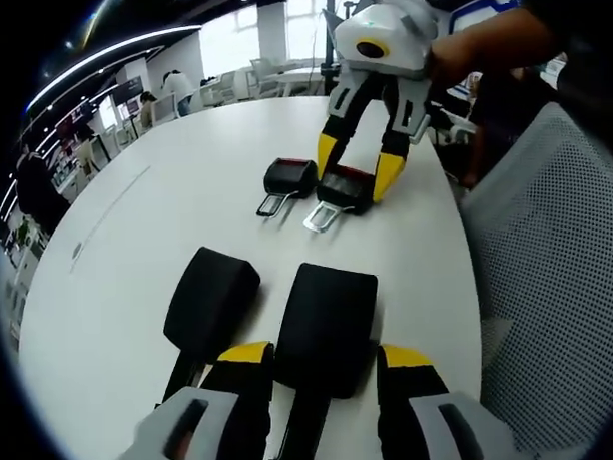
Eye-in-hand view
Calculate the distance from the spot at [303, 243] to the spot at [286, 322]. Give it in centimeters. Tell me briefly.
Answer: Straight line: 8.5 centimeters.
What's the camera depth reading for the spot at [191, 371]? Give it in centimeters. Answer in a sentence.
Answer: The spot at [191, 371] sits about 11.4 centimeters away.
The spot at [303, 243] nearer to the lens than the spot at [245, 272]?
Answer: no
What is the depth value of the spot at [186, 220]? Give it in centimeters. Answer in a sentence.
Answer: It's roughly 22.8 centimeters from the lens.
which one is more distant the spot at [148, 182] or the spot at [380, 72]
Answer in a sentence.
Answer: The spot at [148, 182] is further away.
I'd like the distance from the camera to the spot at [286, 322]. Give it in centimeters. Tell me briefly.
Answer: Maybe 11.6 centimeters.
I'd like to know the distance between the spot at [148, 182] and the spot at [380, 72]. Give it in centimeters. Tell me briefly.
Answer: Somewhere around 41.0 centimeters.
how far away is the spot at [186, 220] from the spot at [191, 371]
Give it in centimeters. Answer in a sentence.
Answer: They're about 17.1 centimeters apart.
